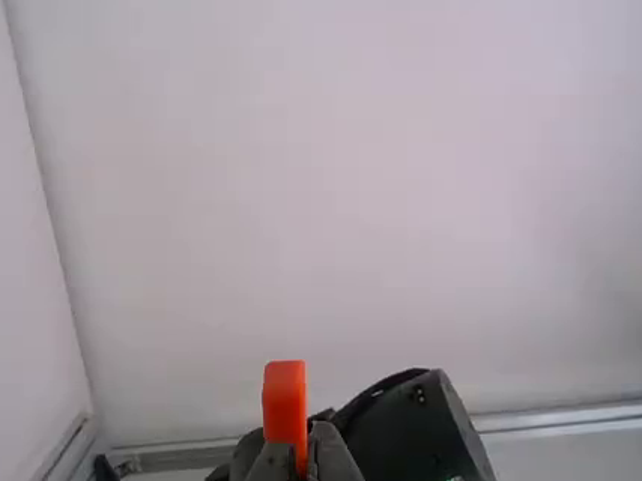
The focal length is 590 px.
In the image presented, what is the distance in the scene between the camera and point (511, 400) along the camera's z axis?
0.985 metres

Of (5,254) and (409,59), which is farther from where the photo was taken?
(409,59)

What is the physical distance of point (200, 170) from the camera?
0.892 m

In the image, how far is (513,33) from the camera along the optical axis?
0.849 meters

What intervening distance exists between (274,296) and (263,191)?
171 millimetres

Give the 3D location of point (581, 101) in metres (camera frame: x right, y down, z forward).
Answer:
(0.381, -0.204, 0.872)

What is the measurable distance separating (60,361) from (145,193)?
289 mm

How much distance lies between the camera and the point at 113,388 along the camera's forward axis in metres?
0.975

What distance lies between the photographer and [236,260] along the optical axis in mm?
927

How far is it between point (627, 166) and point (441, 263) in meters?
0.312

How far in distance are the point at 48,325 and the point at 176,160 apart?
12.30 inches

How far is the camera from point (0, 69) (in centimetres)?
80.0

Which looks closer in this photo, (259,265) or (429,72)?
(429,72)

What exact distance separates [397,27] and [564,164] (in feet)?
1.058

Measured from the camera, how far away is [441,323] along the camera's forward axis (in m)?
0.953

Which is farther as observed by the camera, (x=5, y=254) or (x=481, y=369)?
(x=481, y=369)

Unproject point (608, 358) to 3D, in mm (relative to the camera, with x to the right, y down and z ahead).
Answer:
(467, 192, 967)

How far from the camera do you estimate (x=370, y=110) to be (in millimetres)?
873

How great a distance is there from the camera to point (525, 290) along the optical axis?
3.080 ft

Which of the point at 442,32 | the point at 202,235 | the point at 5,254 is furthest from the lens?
the point at 202,235

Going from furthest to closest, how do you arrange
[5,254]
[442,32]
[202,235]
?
[202,235]
[442,32]
[5,254]

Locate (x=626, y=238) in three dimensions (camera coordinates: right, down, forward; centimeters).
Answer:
(47.1, -0.3, 92.0)

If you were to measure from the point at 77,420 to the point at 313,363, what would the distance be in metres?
0.386
